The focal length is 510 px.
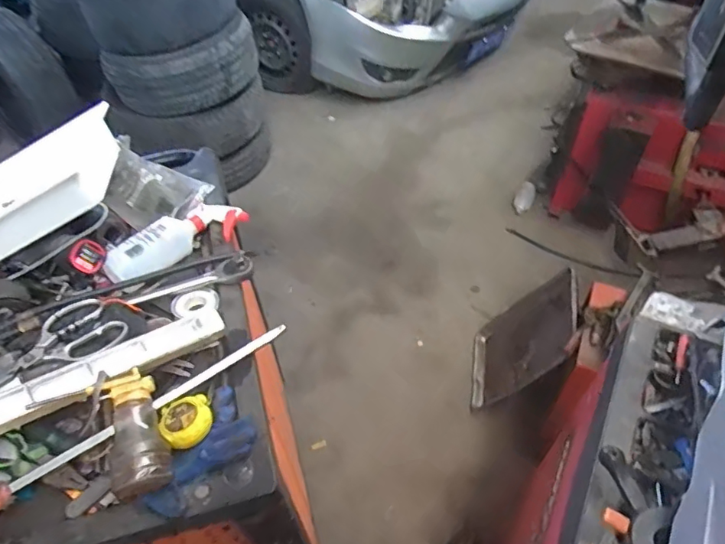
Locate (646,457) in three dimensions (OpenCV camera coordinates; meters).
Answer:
(0.419, 0.274, 0.738)

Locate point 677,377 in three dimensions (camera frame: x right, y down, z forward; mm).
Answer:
(504, 170, 811)

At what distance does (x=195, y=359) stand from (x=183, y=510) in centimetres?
22.9

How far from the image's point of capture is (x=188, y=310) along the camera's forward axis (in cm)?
78.9

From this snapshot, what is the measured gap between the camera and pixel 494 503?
1.463m

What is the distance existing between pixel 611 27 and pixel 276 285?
1574 mm

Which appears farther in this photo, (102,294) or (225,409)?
(102,294)

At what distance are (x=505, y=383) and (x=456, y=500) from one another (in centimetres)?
40.4

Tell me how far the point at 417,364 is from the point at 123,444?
4.471 feet

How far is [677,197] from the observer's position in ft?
6.693

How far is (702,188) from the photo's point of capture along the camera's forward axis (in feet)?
6.525

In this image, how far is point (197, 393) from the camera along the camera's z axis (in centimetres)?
68.7

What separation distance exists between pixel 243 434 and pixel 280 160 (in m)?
2.047

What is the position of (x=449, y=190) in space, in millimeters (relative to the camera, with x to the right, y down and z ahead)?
(410, -380, 2472)

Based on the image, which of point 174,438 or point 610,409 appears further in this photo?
point 610,409

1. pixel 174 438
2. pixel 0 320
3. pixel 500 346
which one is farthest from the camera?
pixel 500 346

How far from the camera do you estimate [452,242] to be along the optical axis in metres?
2.269

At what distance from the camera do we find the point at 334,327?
1.912 meters

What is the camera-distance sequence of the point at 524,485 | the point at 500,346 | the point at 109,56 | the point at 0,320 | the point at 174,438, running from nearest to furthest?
the point at 174,438
the point at 0,320
the point at 524,485
the point at 500,346
the point at 109,56

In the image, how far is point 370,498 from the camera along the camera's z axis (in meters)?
1.584

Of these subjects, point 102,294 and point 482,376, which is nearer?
point 102,294

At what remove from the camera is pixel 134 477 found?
1.856ft

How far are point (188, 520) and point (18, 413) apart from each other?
242 mm
